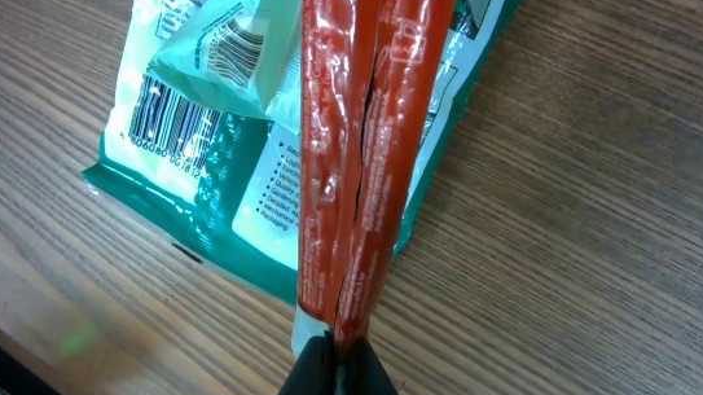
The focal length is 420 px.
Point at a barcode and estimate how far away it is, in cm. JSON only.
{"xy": [234, 49], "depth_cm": 11.4}
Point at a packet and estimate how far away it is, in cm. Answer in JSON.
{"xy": [197, 165], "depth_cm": 17.3}
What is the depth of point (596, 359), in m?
0.152
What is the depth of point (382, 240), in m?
0.071
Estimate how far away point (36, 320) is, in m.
0.284
